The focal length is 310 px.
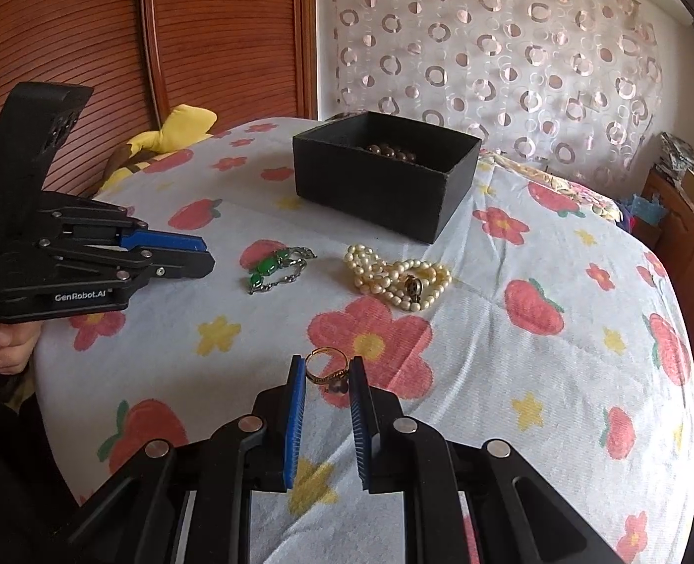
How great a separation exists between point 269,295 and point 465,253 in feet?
0.466

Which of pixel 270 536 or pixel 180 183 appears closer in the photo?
pixel 270 536

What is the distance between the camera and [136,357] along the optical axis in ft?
0.457

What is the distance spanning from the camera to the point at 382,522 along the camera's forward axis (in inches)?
3.64

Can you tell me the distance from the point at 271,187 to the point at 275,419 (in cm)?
24.2

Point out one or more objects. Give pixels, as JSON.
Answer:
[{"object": "gold ring", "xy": [324, 366]}, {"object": "wooden headboard", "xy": [106, 56]}]

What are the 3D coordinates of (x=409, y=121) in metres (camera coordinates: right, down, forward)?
(0.067, -0.166, 0.280)

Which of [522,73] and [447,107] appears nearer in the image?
[522,73]

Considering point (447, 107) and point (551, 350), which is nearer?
point (551, 350)

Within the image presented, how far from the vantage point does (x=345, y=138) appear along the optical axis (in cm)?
28.3

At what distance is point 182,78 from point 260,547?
104.9 cm

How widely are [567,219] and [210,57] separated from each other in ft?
3.457

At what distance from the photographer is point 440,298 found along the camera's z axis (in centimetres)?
18.0

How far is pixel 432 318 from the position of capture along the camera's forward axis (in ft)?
0.555

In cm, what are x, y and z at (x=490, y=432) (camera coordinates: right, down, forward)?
(6.9, 7.0, 12.0)

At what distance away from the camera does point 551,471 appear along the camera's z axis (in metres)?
0.101

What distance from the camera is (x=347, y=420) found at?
0.412 ft

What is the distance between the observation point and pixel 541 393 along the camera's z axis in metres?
0.133
